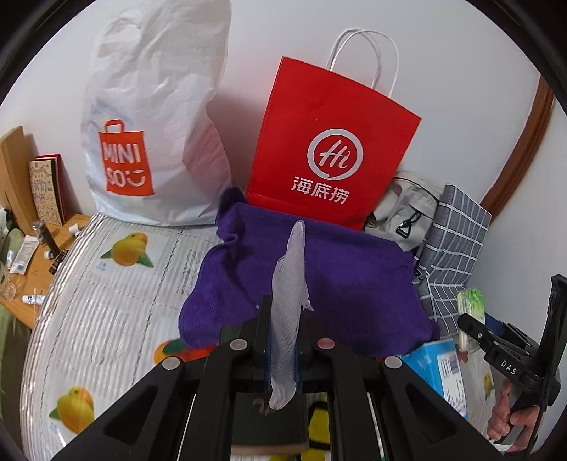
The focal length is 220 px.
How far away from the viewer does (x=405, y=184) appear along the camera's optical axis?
0.350m

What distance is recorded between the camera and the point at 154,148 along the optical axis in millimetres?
190

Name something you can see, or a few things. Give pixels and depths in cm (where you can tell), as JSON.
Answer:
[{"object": "white plastic Miniso bag", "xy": [149, 135], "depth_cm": 17.8}, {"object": "purple towel", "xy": [319, 280], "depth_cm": 32.8}, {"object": "blue box", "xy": [439, 372], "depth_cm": 20.1}, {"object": "red paper bag", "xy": [330, 156], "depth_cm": 29.7}, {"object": "cluttered wooden nightstand", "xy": [39, 259]}, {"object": "thin white mesh pouch", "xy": [289, 312]}]

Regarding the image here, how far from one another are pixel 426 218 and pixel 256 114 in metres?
0.386

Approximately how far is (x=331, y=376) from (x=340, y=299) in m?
0.267

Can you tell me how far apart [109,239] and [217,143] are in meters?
0.220

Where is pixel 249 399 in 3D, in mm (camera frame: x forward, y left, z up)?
(145, 25, -124)

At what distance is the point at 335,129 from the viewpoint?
0.266 metres

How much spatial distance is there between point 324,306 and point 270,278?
86 millimetres

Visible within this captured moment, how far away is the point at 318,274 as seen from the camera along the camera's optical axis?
1.102 ft

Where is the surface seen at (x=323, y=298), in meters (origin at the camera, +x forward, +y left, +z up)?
(0.308, -0.063, -0.076)

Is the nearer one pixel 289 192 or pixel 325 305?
pixel 325 305

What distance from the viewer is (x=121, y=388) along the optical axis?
5.90 inches

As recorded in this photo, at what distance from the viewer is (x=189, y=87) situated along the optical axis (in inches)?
6.41

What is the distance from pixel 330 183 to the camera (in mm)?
331

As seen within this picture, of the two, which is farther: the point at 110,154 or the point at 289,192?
the point at 289,192

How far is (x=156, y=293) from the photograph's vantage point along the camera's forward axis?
241mm

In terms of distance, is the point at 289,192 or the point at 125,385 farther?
the point at 289,192
